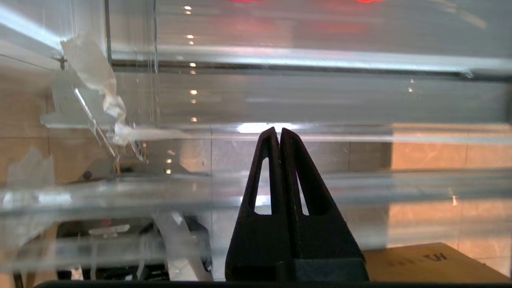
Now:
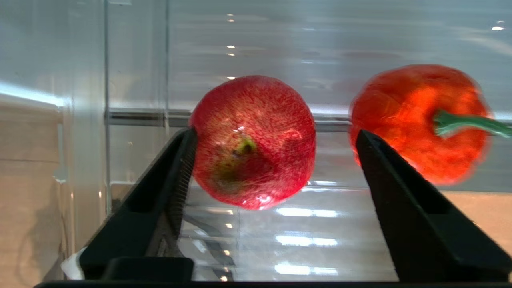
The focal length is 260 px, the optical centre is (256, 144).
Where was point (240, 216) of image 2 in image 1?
[226, 156]
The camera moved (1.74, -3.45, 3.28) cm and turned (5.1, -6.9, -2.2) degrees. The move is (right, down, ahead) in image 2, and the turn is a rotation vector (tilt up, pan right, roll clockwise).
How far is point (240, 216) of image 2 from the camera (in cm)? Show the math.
Same point in image 1: (226, 156)
Lens distortion: small
Without the rotation = (226, 156) rotated by (-5.1, 6.9, 2.2) degrees = (256, 179)
Shift in y = 179 - 216 = -37 px
Pixels from centre = 179 - 144 = 35 px
Depth = (focal length * move down - pixels from centre * move ahead) / shift = (260 * (-3.45) - 35 * 3.28) / (-37) = (-897 - 114.8) / (-37) = -1011.8 / (-37) = 27.3 cm
